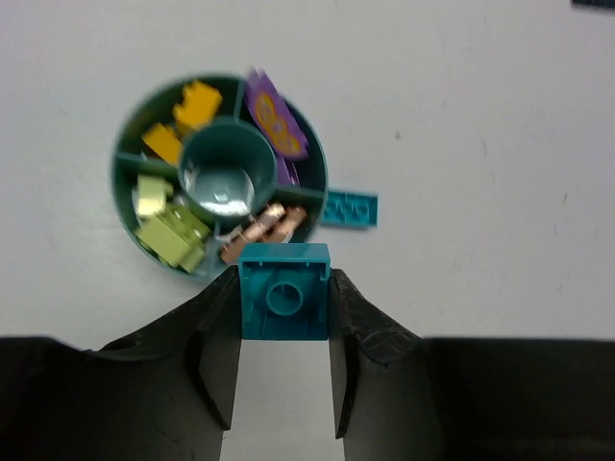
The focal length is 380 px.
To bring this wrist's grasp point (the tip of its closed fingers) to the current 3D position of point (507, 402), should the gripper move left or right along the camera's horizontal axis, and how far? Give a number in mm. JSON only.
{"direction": "right", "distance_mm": 22}

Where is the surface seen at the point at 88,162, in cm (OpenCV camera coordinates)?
(-18.6, -6.3, 32.9)

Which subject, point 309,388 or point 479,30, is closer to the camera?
point 309,388

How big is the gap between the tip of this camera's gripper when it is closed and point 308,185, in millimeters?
151

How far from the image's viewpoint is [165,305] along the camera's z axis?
33.4 cm

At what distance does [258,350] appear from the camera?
1.150 feet

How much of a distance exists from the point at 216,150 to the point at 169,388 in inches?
9.66

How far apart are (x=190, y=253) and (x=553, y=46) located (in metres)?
0.52

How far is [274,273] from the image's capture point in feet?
0.45

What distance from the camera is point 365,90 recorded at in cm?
40.2

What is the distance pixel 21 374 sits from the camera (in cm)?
3.6

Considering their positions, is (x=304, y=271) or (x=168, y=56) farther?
(x=168, y=56)

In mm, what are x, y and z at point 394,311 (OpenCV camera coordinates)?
(97, 80, 388)

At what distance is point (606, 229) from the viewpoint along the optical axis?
1.545ft

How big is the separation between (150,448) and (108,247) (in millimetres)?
300

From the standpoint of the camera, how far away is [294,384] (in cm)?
35.6

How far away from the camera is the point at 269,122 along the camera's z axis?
256mm

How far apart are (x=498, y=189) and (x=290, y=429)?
0.34 meters

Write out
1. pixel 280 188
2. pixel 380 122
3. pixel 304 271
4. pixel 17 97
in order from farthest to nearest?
pixel 380 122, pixel 17 97, pixel 280 188, pixel 304 271

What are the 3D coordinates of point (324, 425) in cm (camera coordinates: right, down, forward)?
(2.3, 18.4, 35.9)

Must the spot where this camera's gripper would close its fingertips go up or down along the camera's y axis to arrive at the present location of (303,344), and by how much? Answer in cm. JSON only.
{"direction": "down", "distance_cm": 8.9}

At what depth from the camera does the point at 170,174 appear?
269 mm

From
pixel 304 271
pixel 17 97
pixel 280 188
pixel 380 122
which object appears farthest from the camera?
pixel 380 122

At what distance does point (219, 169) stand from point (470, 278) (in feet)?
0.96

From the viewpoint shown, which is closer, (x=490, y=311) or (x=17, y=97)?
(x=17, y=97)

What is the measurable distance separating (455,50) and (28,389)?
0.51 metres

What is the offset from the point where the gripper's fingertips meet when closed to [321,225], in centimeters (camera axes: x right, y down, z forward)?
(2.6, -2.6, 22.7)
